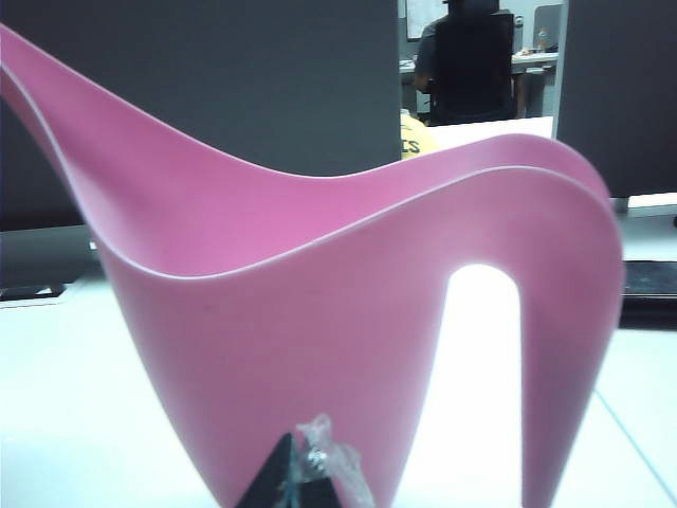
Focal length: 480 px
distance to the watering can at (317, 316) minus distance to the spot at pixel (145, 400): -0.217 m
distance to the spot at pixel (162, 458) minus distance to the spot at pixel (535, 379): 0.141 m
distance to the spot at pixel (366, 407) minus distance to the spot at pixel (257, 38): -0.371 m
